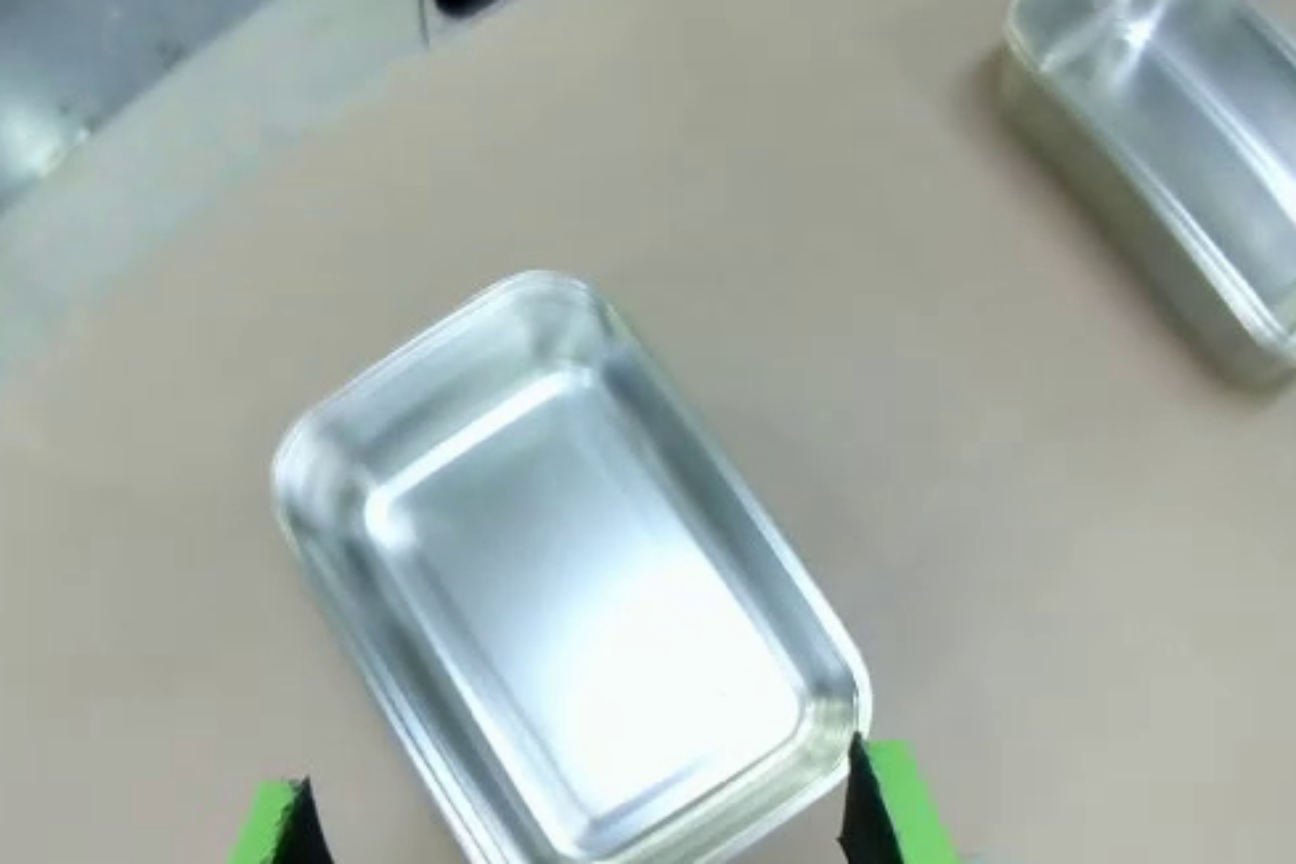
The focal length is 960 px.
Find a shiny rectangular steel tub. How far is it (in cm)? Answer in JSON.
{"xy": [618, 682], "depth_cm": 32.9}
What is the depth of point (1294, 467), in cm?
30.7
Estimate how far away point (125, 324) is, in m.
0.388
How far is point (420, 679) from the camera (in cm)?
31.8
